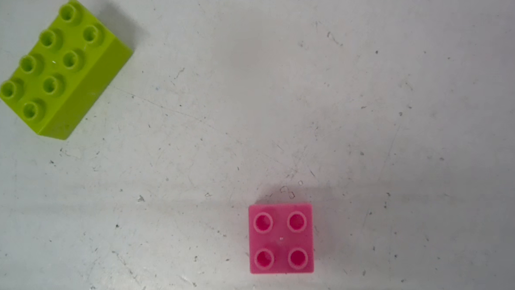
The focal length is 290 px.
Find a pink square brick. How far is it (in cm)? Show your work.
Location: (279, 222)
Edges: (250, 239), (313, 237)
Apparent size = √((313 - 250)² + (239 - 237)²) = 63 px
Physical size ≈ 3.1 cm
Depth = focal length · physical size / apparent size = 290 · 3.1 / 63 = 14.3 cm
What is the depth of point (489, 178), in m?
0.159
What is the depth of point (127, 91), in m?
0.173
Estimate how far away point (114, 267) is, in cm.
16.9
